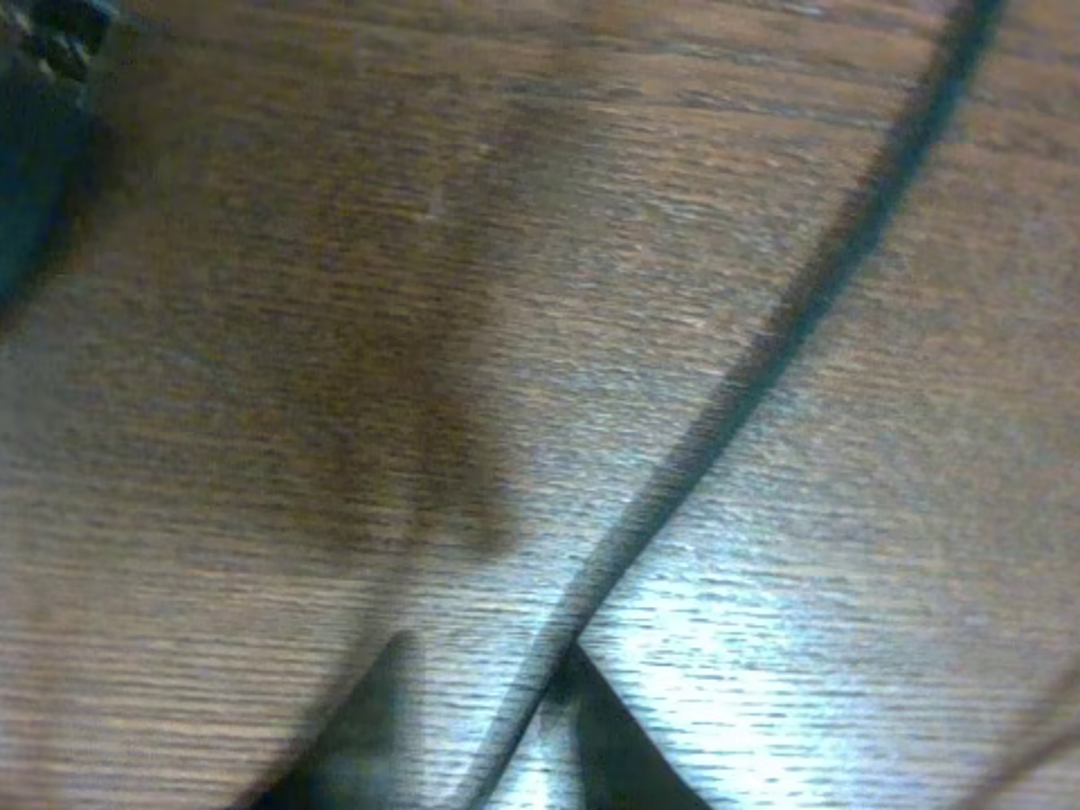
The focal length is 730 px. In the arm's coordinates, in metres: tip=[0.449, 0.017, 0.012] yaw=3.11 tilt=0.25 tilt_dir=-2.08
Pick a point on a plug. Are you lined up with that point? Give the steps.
Plug: at (10, 136)
Where the gripper would land: (476, 603)
Error right in the picture ≈ -0.059 m
Error up in the picture ≈ 0.068 m
Picture right, in the arm's axes = (cos(yaw), sin(yaw)) = (cos(3.11), sin(3.11)) = (-1.000, 0.032)
Picture up, in the arm's axes = (-sin(yaw), cos(yaw)) = (-0.032, -1.000)
Move = error right × picture right + error up × picture up = -0.059 × (-1.000, 0.032) + 0.068 × (-0.032, -1.000) = (0.057, -0.070) m
New position = tip + move = (0.449, 0.017) + (0.057, -0.070) = (0.506, -0.053) m
Distance to move = √(0.057² + (-0.070)²) = 0.090 m
Lined up (within 0.02 m)? 0.090 ≥ 0.02, so no
